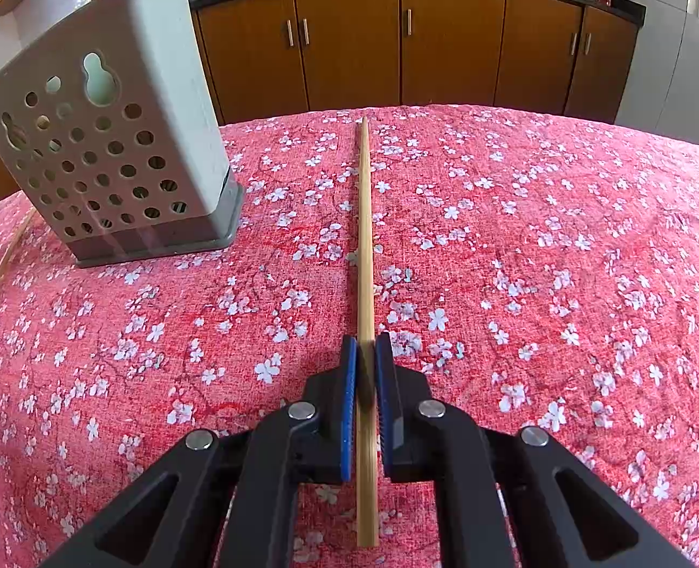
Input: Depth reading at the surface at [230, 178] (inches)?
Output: 7.1 in
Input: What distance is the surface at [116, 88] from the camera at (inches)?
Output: 3.6 in
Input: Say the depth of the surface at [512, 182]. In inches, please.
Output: 7.4 in
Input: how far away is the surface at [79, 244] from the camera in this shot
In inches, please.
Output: 6.3 in
